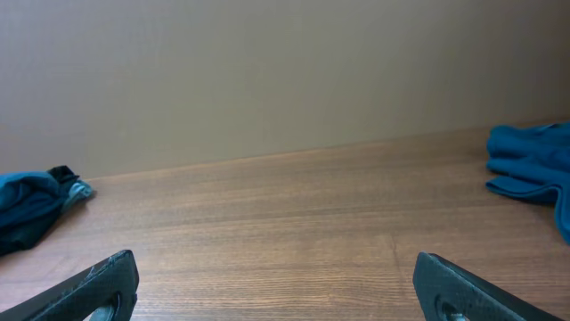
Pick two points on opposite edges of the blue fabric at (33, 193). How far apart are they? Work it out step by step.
Real span ≈ 8.1 cm
Edge pixels: (33, 172), (33, 218)
Apparent span = 218 − 172 = 46 px
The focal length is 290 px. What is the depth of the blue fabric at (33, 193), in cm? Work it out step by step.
Distance from the camera = focal length × real span ÷ apparent span = 290 × 8.1 ÷ 46 = 51.1 cm
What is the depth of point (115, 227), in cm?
48.9
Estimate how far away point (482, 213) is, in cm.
35.7
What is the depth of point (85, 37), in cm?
55.5
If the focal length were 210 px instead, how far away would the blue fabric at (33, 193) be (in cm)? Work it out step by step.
Distance from the camera = focal length × real span ÷ apparent span = 210 × 8.1 ÷ 46 = 37.0 cm
